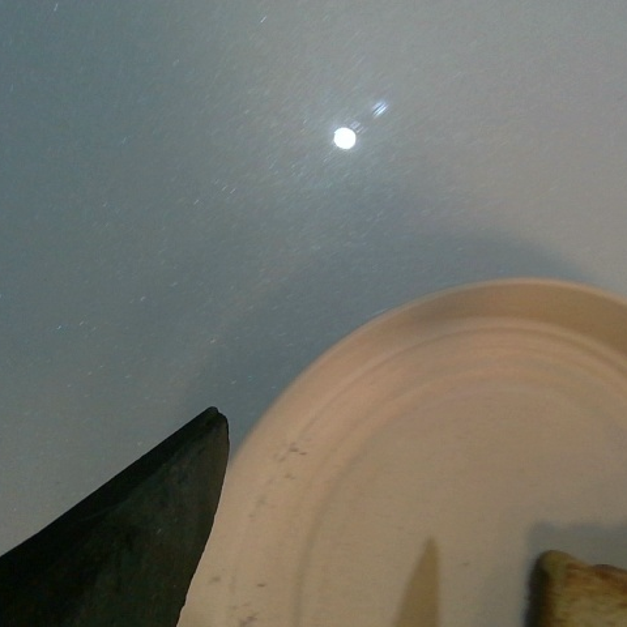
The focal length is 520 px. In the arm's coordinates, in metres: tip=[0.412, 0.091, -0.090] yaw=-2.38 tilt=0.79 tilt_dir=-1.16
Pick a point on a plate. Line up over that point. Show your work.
Plate: pixel (473, 434)
Where the gripper would land: (338, 428)
Error right in the picture ≈ 0.050 m
Error up in the picture ≈ -0.002 m
Picture right, in the arm's axes = (cos(yaw), sin(yaw)) = (cos(-2.38), sin(-2.38)) = (-0.724, -0.690)
Picture up, in the arm's axes = (-sin(yaw), cos(yaw)) = (0.690, -0.724)
Move = error right × picture right + error up × picture up = 0.050 × (-0.724, -0.690) + (-0.002) × (0.690, -0.724) = (-0.038, -0.033) m
Target = tip + move = (0.412, 0.091) + (-0.038, -0.033) = (0.374, 0.058) m
Length of the move = √((-0.038)² + (-0.033)²) = 0.050 m
Lined up to begin with (within 0.02 m)? 0.050 ≥ 0.02, so no
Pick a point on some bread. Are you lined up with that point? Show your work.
Bread: pixel (626, 606)
Where the gripper would land: (338, 428)
Error right in the picture ≈ 0.098 m
Error up in the picture ≈ -0.059 m
Picture right, in the arm's axes = (cos(yaw), sin(yaw)) = (cos(-2.38), sin(-2.38)) = (-0.724, -0.690)
Picture up, in the arm's axes = (-sin(yaw), cos(yaw)) = (0.690, -0.724)
Move = error right × picture right + error up × picture up = 0.098 × (-0.724, -0.690) + (-0.059) × (0.690, -0.724) = (-0.112, -0.025) m
Target = tip + move = (0.412, 0.091) + (-0.112, -0.025) = (0.300, 0.066) m
Length of the move = √((-0.112)² + (-0.025)²) = 0.115 m
Lined up (within 0.02 m)? 0.115 ≥ 0.02, so no
